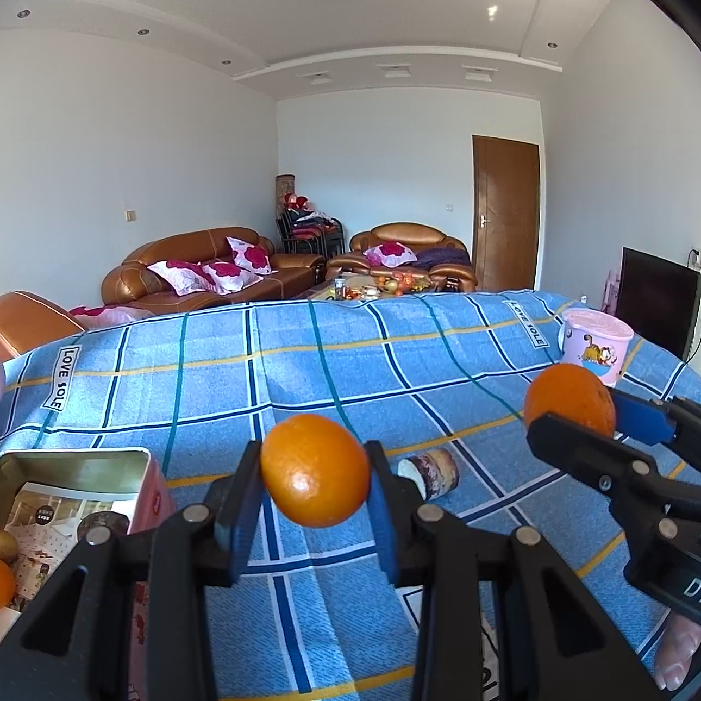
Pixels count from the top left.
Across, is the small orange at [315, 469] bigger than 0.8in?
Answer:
yes
